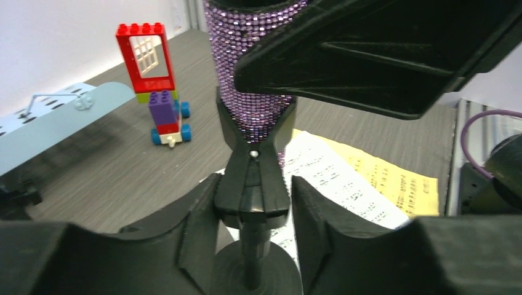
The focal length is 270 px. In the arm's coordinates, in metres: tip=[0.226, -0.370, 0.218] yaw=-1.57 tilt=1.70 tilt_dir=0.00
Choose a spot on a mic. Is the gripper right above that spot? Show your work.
Mic: pixel (254, 110)
Spot straight below the gripper: (256, 181)
Offset right in the image ≈ -0.002 m
Offset up in the image ≈ 0.012 m
Image right, in the arm's axes = (cos(yaw), sin(yaw)) = (cos(-1.57), sin(-1.57)) = (0.001, -1.000)
Image up, in the arm's axes = (-sin(yaw), cos(yaw)) = (1.000, 0.001)
Move = offset right × image right + offset up × image up = -0.002 × (0.001, -1.000) + 0.012 × (1.000, 0.001) = (0.012, 0.002) m
New position = tip + move = (0.226, -0.370) + (0.012, 0.002) = (0.238, -0.368) m
Distance to move = √(0.012² + 0.002²) = 0.012 m
Lined up (within 0.02 m)? 0.012 < 0.02, so yes
